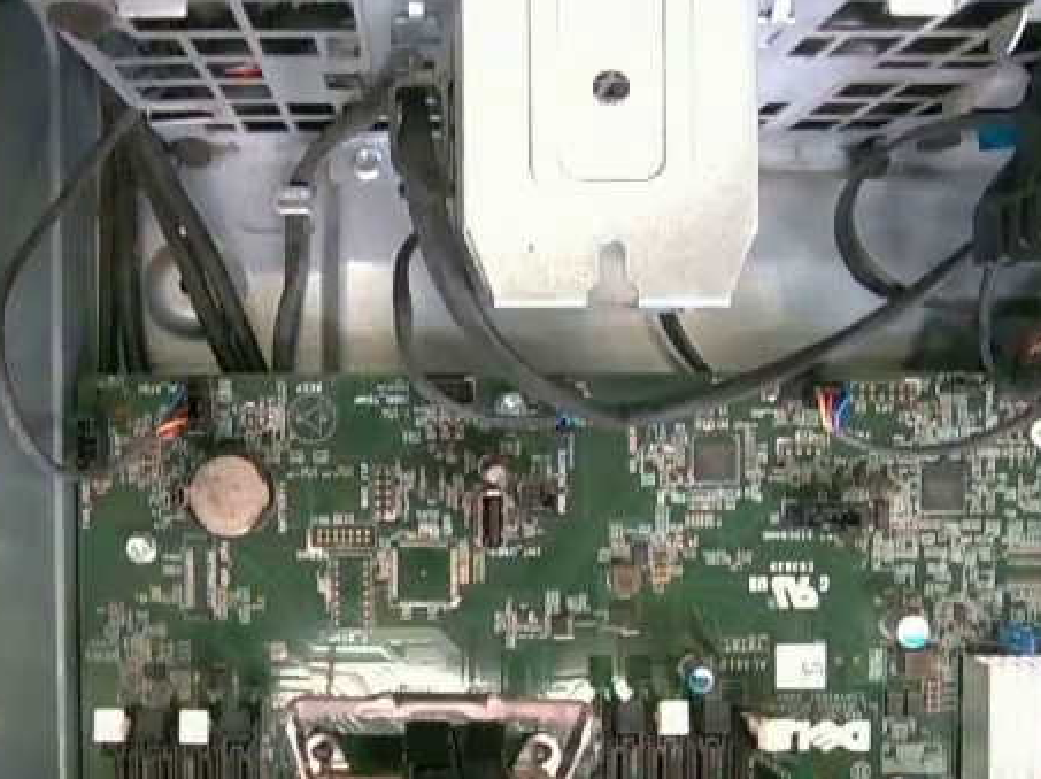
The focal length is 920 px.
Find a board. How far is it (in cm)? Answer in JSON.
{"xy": [713, 582], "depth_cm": 23.1}
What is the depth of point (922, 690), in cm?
23.1
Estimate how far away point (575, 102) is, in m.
0.148
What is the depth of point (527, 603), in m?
0.232
